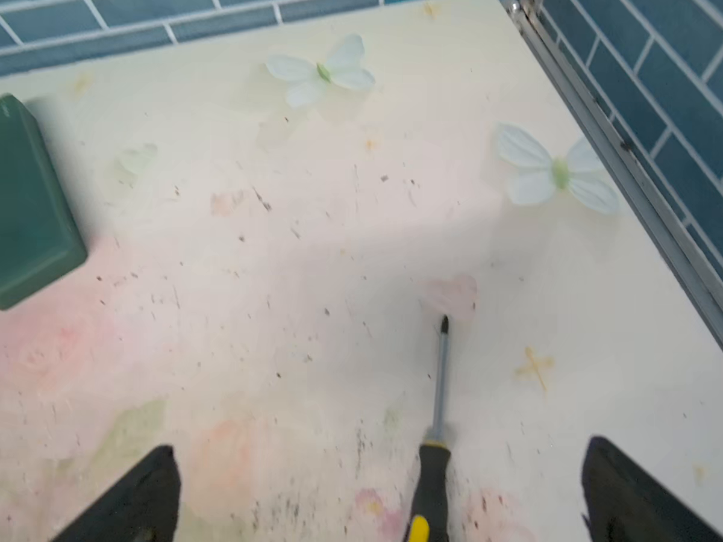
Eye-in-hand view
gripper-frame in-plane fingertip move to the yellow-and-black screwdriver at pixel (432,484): Right 31 millimetres and down 131 millimetres.
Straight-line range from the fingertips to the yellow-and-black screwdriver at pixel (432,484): 155 millimetres.
